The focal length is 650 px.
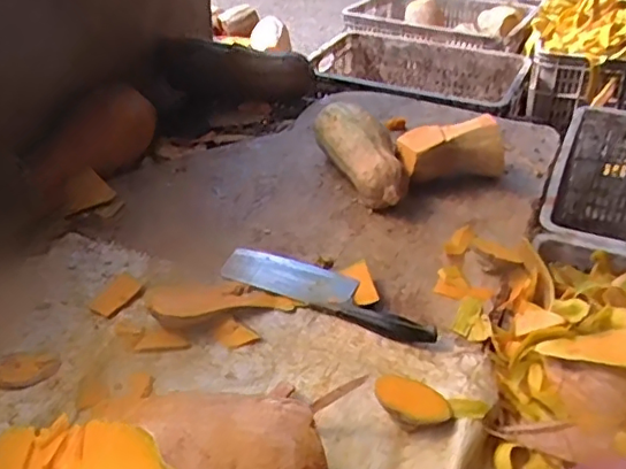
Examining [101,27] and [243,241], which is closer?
[243,241]

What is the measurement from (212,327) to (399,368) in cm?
21.4

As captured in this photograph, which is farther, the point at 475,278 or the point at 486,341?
the point at 475,278

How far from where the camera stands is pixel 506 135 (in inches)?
46.40

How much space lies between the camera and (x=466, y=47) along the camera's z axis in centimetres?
179.1

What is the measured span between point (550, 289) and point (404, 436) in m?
0.300

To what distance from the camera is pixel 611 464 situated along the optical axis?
609mm

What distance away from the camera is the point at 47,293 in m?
0.783

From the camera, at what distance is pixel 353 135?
0.999 meters

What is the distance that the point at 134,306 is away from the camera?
2.520 feet

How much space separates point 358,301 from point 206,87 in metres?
0.774

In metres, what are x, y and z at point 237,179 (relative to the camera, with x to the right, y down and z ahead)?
(-0.119, -0.087, 1.033)

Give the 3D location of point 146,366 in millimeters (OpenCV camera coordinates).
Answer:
(-175, 138, 687)

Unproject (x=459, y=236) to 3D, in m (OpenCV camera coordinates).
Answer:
(0.201, 0.002, 0.883)

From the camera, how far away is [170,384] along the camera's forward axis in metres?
0.661

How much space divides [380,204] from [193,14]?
30.35 inches

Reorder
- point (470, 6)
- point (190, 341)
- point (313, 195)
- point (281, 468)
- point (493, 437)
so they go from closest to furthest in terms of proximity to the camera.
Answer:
point (281, 468)
point (493, 437)
point (190, 341)
point (313, 195)
point (470, 6)

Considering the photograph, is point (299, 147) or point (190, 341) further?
point (299, 147)

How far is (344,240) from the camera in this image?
0.899 meters

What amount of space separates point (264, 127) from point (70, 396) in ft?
2.564

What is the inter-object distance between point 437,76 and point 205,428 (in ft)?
4.924

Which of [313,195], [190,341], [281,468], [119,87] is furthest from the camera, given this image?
[119,87]

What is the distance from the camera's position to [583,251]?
0.938 meters
